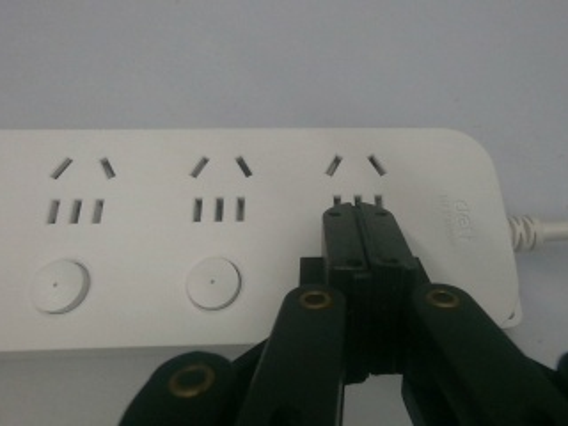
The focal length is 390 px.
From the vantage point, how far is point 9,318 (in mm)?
107

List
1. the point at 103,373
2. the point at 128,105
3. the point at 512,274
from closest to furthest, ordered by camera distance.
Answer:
the point at 512,274
the point at 103,373
the point at 128,105

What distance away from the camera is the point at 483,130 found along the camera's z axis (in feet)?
0.527

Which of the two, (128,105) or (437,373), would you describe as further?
(128,105)

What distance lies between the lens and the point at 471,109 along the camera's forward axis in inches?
6.46

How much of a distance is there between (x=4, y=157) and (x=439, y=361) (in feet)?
0.444

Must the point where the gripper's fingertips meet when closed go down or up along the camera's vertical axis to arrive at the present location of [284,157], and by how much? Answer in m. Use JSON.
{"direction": "up", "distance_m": 0.024}

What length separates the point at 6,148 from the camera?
4.97 inches

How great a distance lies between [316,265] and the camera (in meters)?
0.091

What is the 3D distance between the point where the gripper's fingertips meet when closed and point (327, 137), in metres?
0.034

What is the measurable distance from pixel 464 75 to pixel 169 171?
0.449 ft

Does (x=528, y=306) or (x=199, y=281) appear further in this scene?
(x=528, y=306)

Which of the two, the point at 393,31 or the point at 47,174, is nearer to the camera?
the point at 47,174

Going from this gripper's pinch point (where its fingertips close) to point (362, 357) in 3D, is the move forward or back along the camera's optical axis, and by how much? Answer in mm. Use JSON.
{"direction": "back", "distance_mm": 36}

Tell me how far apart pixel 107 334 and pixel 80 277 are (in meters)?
0.017

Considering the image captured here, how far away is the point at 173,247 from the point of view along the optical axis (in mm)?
113

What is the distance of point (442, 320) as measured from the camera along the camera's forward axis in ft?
0.202

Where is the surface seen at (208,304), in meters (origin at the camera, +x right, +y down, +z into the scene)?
(-0.020, 0.025, 0.106)

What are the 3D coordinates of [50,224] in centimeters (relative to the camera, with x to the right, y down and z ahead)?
(-6.8, 0.3, 11.8)

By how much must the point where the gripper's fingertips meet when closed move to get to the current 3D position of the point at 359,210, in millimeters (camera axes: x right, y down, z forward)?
(2, -7, -15)

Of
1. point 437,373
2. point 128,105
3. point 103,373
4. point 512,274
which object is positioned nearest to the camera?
point 437,373

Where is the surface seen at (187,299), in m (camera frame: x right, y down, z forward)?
(-0.026, 0.024, 0.108)

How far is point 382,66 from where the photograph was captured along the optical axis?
6.82 inches

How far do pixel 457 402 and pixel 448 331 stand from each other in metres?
0.011

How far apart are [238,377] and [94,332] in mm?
62

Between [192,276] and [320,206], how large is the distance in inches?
1.64

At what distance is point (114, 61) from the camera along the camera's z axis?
6.99 inches
